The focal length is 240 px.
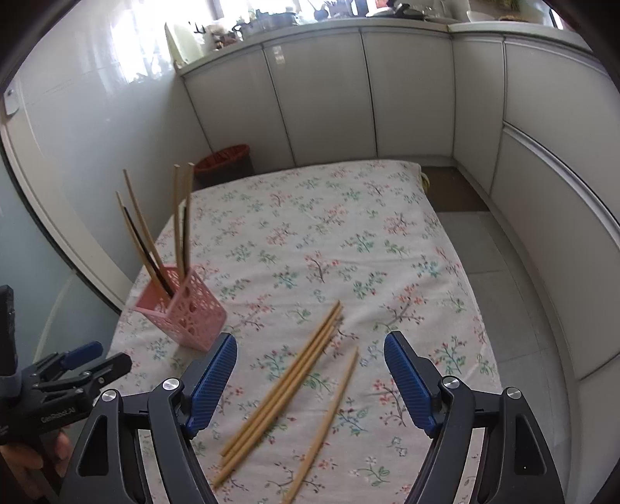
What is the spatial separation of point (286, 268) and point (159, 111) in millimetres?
857

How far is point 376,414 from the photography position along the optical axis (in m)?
0.202

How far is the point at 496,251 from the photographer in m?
0.645

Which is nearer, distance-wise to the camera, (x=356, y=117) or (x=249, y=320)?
(x=249, y=320)

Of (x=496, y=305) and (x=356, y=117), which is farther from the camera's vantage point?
(x=356, y=117)

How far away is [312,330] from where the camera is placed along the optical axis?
0.283m

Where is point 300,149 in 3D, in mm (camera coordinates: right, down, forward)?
(-51, -577, 1013)

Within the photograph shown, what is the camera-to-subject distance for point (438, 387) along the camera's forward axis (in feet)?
0.222

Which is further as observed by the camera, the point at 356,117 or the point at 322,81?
the point at 356,117

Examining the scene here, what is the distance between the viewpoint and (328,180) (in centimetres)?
48.8

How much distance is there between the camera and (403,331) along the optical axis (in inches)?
9.99

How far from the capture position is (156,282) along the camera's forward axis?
0.265 meters

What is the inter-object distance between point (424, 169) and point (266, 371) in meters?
1.194

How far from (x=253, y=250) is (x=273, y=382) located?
228 mm

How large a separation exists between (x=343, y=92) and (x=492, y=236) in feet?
2.706

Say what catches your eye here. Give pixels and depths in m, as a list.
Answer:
- single chopstick [329, 418]: 0.209 m

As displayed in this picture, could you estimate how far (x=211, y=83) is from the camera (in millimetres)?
737

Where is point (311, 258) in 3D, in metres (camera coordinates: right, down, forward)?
(0.001, -0.022, 0.360)
